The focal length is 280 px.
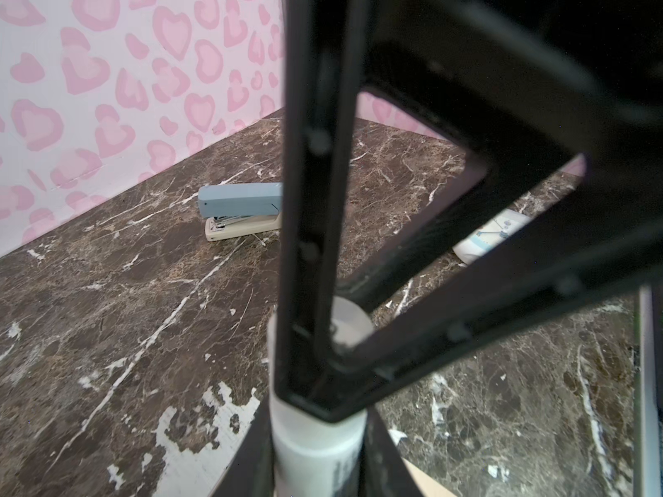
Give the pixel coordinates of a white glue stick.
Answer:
(316, 434)

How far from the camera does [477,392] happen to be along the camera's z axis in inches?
10.23

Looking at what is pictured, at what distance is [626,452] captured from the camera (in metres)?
0.231

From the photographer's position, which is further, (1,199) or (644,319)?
(1,199)

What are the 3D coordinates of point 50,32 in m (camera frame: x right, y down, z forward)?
(-0.392, -0.283, 0.365)

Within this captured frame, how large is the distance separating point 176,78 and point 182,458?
579mm

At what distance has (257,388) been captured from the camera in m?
0.259

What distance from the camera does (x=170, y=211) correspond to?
43.8cm

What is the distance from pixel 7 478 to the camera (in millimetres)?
211

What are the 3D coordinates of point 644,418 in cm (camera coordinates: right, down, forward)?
(25.9, 13.2, 24.7)

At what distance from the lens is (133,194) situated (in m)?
0.470

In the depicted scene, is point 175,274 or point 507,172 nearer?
point 507,172

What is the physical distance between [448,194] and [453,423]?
238 mm

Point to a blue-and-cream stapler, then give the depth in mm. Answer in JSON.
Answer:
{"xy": [240, 210], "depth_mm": 370}

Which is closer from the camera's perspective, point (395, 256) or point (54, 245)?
point (395, 256)

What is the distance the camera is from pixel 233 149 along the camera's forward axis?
57.2 centimetres

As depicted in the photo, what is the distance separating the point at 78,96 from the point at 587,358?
72.8cm

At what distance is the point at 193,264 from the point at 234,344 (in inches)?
5.31

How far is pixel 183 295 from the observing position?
1.081 feet
